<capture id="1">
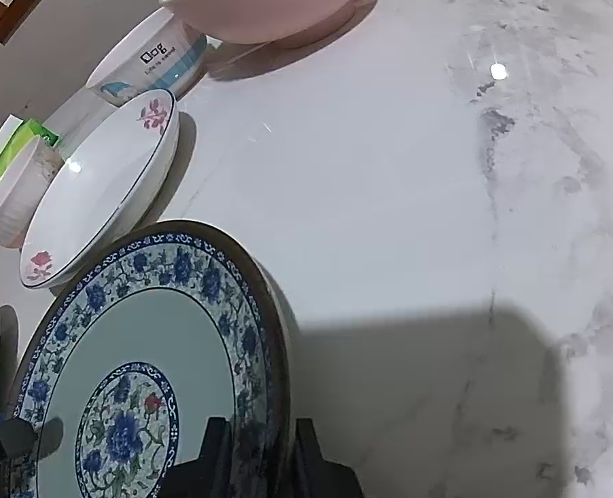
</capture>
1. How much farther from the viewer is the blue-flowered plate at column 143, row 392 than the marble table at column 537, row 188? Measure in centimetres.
about 3.0 centimetres
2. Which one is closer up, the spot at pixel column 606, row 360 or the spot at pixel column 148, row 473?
the spot at pixel column 606, row 360
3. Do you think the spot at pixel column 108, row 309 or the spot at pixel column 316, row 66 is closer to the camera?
the spot at pixel column 108, row 309
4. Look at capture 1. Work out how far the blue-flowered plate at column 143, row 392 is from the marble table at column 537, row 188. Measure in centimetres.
about 17.2 centimetres
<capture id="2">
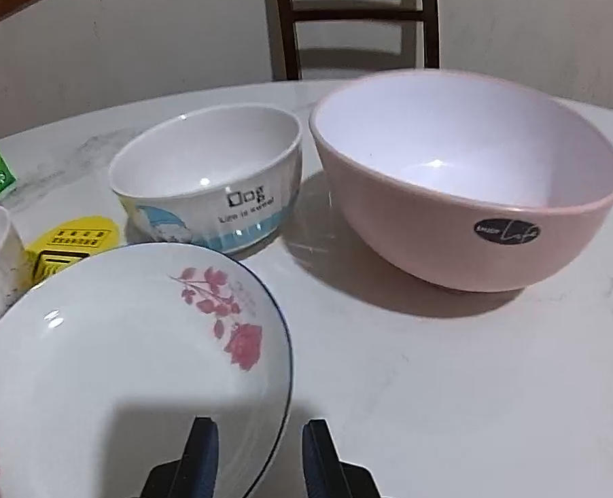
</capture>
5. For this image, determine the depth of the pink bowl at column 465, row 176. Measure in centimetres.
about 24.5 centimetres
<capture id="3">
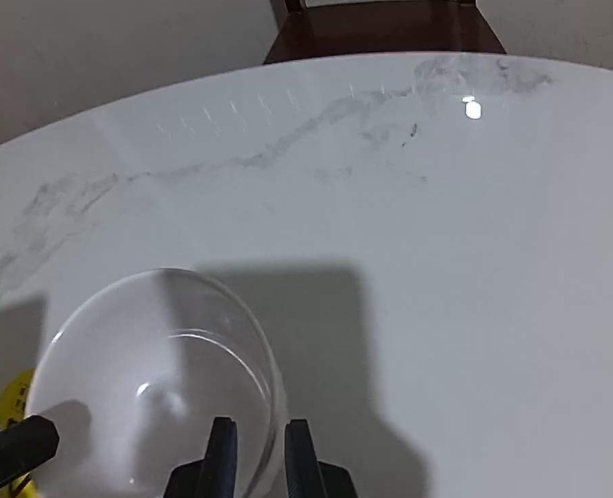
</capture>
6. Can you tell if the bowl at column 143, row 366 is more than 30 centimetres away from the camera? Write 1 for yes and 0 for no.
0
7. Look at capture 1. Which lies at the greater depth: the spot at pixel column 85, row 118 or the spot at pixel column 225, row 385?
the spot at pixel column 85, row 118
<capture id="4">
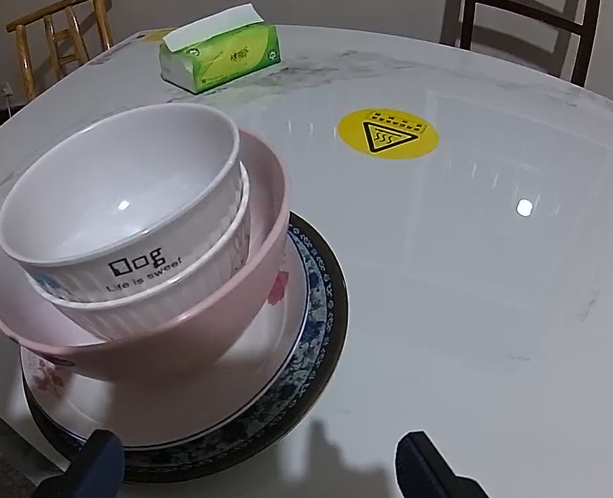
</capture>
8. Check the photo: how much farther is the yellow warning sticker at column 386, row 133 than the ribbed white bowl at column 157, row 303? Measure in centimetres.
about 24.6 centimetres
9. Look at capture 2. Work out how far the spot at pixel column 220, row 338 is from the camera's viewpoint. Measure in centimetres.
about 18.7 centimetres
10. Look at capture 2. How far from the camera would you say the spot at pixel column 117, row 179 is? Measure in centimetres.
about 21.7 centimetres
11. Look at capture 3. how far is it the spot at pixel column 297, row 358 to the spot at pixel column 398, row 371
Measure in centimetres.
about 4.8 centimetres
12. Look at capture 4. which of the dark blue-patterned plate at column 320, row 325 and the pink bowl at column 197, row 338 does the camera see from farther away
the dark blue-patterned plate
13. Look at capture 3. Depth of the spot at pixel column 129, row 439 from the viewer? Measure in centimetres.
about 15.7 centimetres
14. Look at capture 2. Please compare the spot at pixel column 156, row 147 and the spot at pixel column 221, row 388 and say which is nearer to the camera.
the spot at pixel column 221, row 388
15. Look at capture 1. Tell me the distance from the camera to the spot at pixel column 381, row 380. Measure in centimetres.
about 12.1 centimetres
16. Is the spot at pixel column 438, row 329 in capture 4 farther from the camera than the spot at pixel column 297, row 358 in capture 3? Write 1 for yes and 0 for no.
1
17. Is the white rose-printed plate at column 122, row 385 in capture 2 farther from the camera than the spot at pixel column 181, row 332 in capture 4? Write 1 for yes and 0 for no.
1
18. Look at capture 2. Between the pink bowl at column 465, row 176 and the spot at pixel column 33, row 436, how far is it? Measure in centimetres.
about 28.3 centimetres
